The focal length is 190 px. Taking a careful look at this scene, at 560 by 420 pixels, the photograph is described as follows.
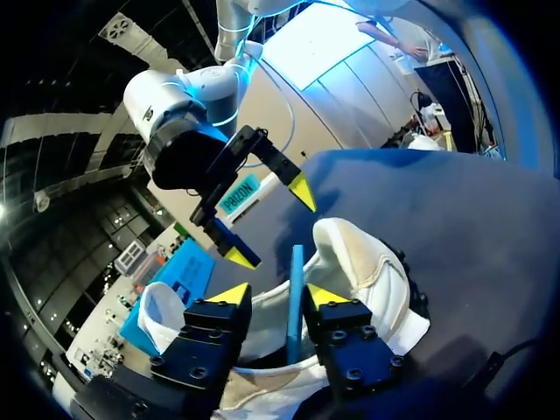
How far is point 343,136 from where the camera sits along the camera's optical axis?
1.88 metres

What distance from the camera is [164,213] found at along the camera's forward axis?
6191mm

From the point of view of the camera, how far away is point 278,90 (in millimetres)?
1694

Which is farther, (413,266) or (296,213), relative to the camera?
(296,213)

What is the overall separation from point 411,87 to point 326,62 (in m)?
1.52

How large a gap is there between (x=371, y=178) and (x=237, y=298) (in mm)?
342

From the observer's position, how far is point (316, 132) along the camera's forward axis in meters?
1.87

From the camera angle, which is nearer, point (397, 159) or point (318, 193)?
point (397, 159)

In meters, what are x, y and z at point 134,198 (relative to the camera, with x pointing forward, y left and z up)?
(6.006, 6.042, 0.675)

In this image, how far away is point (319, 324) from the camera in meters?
0.07

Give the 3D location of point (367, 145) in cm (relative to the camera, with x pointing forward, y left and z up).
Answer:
(191.9, -105.3, 81.7)

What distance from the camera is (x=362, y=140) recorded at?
190.3cm

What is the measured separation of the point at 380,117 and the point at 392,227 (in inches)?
92.42

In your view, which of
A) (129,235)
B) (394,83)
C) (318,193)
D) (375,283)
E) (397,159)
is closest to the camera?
(375,283)

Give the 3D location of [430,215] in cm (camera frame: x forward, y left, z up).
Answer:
(16.8, -18.4, -0.2)

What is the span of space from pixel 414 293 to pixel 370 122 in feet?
7.72

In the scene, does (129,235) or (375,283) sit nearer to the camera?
(375,283)

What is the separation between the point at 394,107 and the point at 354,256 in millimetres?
2667

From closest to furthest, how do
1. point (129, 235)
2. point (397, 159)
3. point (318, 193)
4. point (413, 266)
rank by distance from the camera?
1. point (413, 266)
2. point (397, 159)
3. point (318, 193)
4. point (129, 235)

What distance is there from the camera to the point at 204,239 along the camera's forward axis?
2.65 metres

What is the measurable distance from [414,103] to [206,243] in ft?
11.83

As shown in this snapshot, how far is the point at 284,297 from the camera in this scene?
137 millimetres

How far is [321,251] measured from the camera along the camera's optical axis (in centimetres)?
12.2
